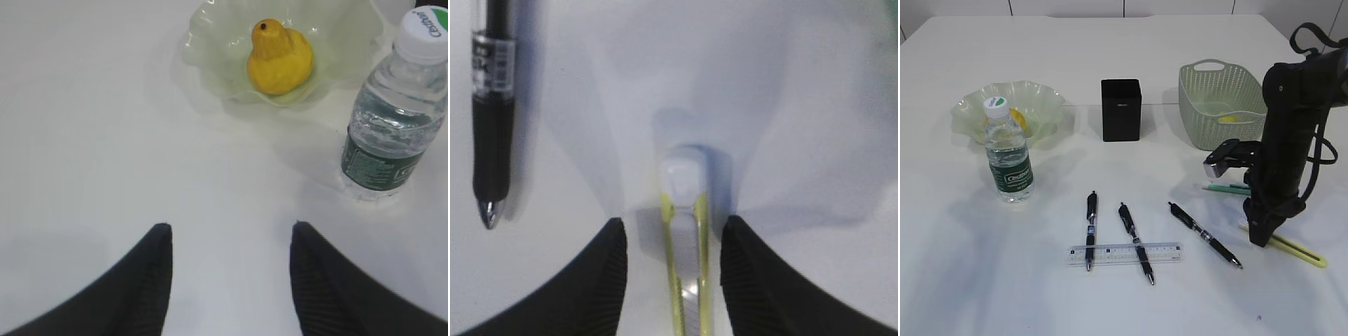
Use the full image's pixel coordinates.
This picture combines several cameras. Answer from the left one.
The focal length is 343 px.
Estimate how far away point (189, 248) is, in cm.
33.0
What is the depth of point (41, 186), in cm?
39.7
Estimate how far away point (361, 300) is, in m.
0.07
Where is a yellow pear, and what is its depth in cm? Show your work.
Position in the image: (279, 57)
Edge pixels: (275, 95), (286, 28)
Span in pixels = √((286 − 275)² + (95 − 28)²) = 68 px
Physical span ≈ 7.1 cm
Distance = focal length × physical span ÷ span in pixels = 343 × 7.1 ÷ 68 = 35.8 cm
